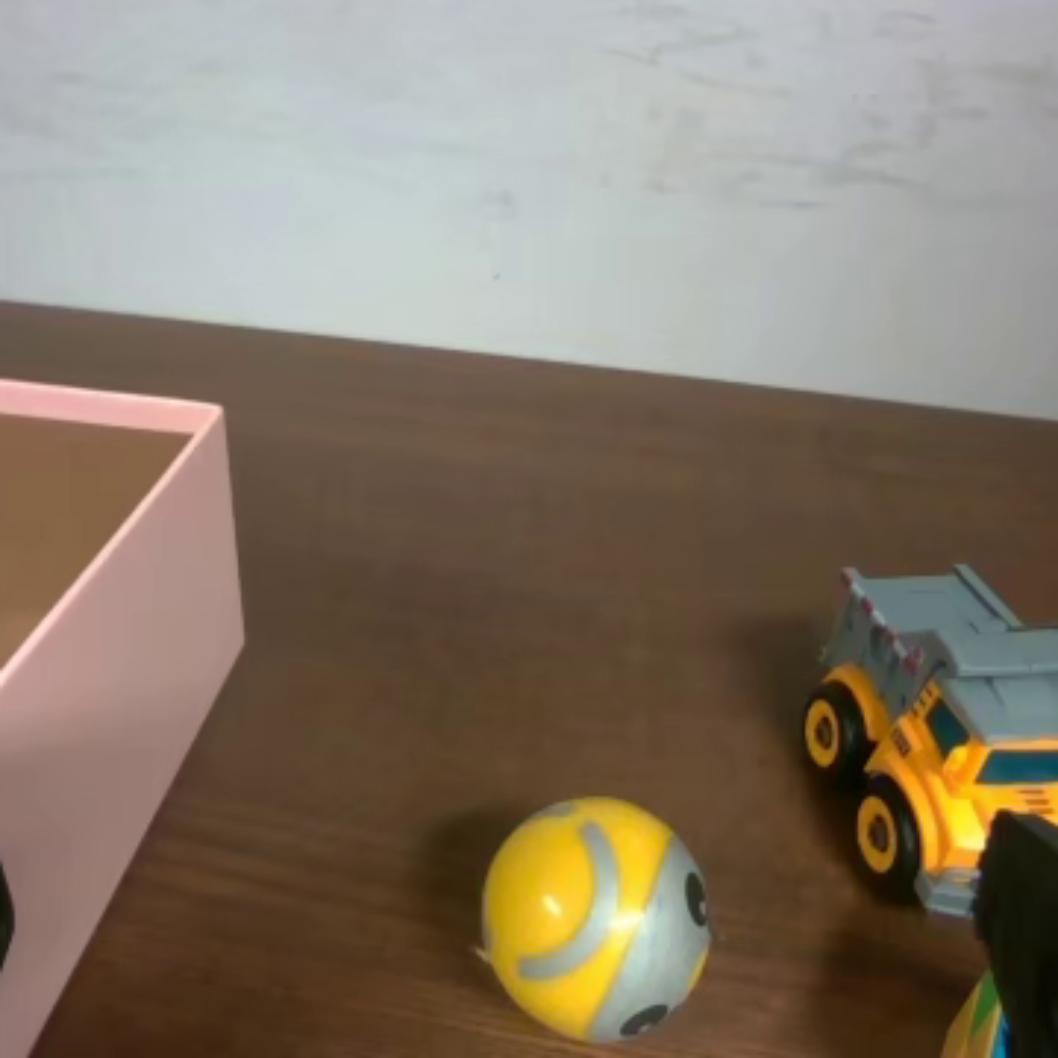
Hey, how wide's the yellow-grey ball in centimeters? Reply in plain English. Probably around 5.6 cm.
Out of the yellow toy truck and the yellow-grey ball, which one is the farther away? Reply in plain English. The more distant is the yellow toy truck.
